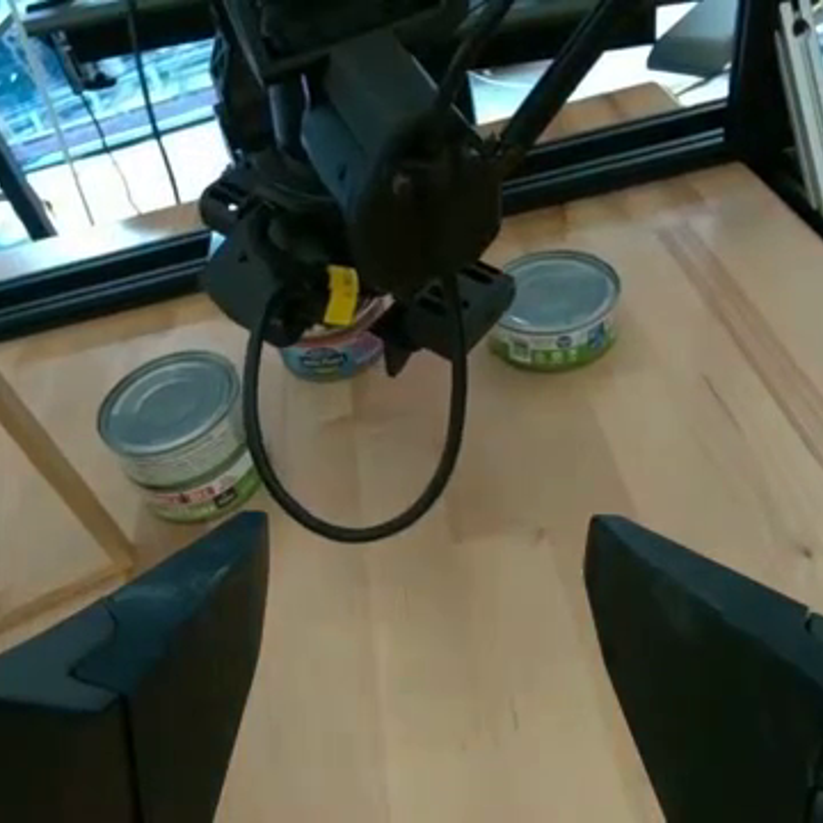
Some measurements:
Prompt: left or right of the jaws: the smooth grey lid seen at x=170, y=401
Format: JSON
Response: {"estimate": "left"}

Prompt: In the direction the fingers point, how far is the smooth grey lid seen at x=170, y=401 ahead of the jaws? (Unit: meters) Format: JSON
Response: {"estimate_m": 0.303}

